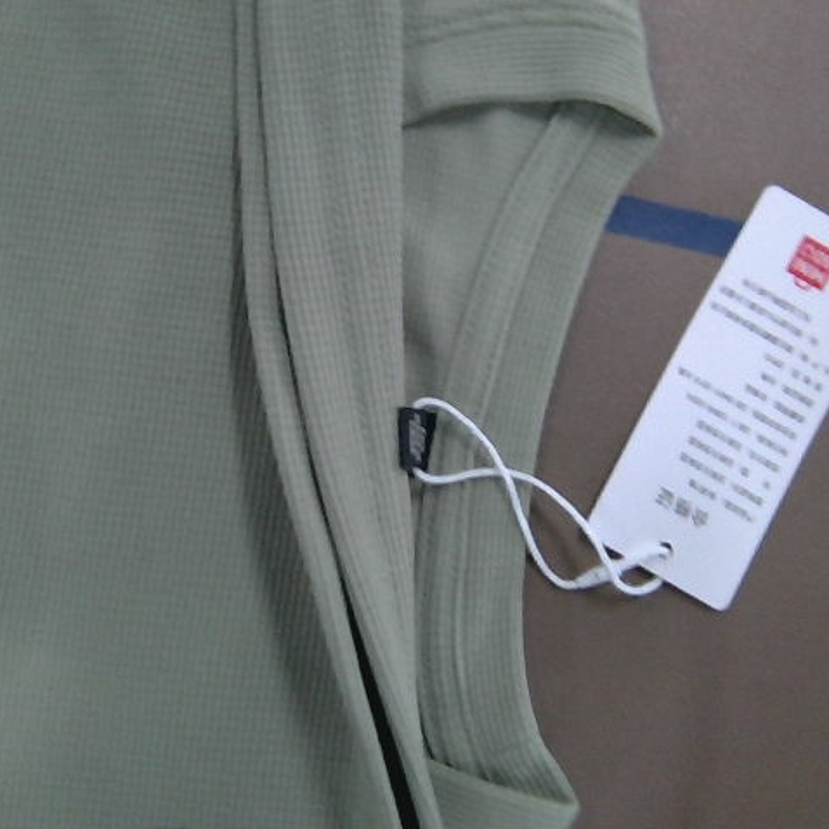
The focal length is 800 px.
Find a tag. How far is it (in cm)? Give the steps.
Position in the image: (770, 344)
Edges: (672, 359), (813, 433)
Apparent span = √((813 − 672)² + (433 − 359)²) = 159 px
Real span ≈ 4.0 cm
Distance = focal length × real span / apparent span = 800 × 4.0 / 159 = 20.1 cm
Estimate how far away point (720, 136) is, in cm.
20.2
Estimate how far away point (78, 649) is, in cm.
18.6
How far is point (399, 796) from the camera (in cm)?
18.3
